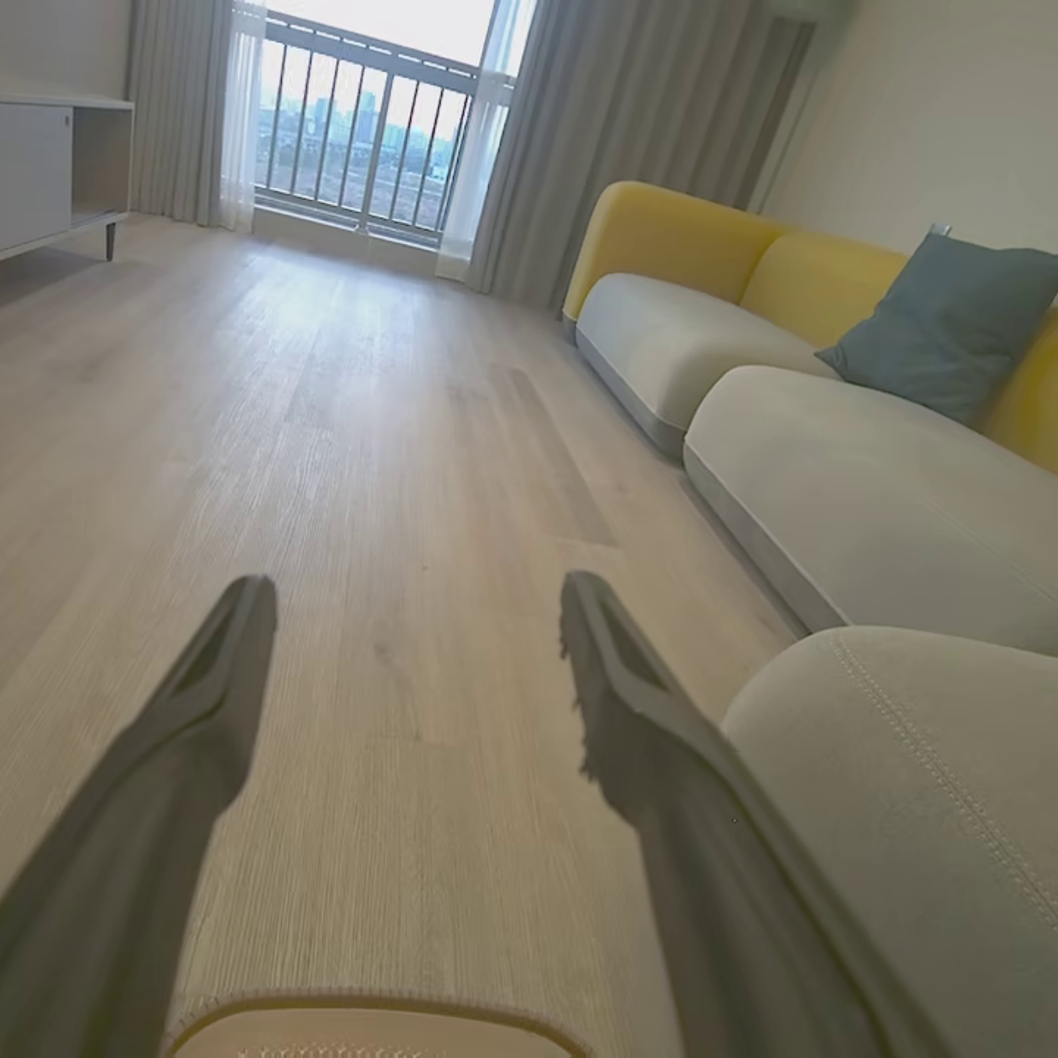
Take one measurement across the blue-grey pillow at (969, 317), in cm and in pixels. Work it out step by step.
Actual span ≈ 37.7 cm
Edge pixels: (900, 271), (1025, 355)
Span in pixels = √((1025 - 900)² + (355 - 271)²) = 151 px
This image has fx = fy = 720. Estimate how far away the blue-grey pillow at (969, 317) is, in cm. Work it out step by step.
Distance from the camera = focal length × actual span / span in pixels = 720 × 37.7 / 151 = 179.8 cm
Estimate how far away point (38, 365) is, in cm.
157.5
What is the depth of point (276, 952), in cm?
60.9
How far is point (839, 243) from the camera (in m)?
2.384
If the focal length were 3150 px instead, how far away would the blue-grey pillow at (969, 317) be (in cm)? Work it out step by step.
Distance from the camera = focal length × actual span / span in pixels = 3150 × 37.7 / 151 = 786.5 cm
